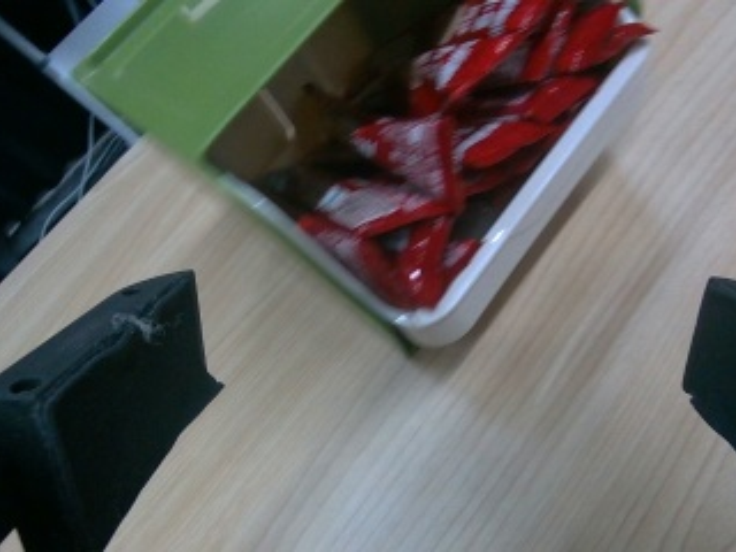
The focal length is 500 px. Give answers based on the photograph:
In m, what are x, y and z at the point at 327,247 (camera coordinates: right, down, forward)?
(-0.012, -0.008, 0.148)

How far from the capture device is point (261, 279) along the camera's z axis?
0.936 ft

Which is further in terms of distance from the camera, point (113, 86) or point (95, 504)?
point (113, 86)

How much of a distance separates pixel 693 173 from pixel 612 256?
0.049 metres

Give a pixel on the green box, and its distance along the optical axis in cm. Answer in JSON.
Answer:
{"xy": [258, 70], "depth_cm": 12.9}

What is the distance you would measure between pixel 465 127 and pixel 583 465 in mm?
119

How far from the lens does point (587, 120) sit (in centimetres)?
15.5

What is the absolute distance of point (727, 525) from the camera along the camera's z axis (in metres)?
0.137

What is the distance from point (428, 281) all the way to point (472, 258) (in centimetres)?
1.6

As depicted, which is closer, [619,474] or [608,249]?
[619,474]

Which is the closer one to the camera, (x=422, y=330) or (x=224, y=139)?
(x=224, y=139)

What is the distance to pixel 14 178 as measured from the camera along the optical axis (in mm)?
1844

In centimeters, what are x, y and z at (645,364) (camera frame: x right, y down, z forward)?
(9.8, 3.1, 16.9)

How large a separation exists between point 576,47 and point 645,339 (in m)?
0.103

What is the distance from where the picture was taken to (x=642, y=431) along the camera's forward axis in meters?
0.160

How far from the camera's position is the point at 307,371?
239mm

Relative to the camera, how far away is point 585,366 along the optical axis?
179 millimetres

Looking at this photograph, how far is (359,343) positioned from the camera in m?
0.232
